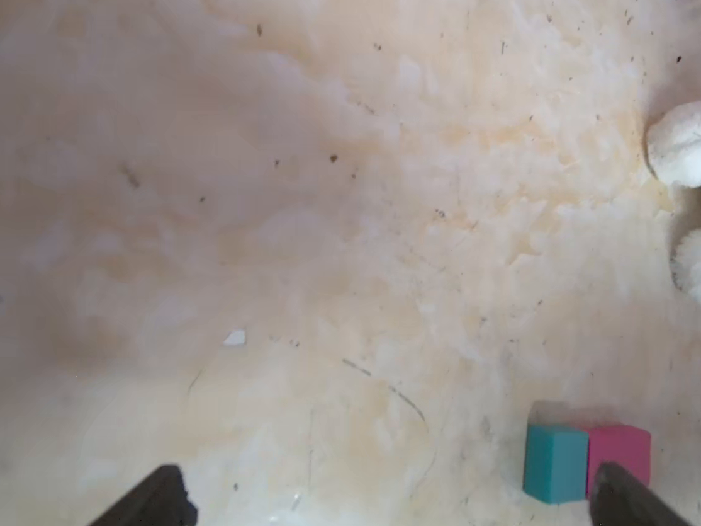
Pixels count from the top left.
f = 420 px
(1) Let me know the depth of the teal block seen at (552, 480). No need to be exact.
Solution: 8 inches.
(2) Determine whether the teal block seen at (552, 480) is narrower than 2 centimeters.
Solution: No.
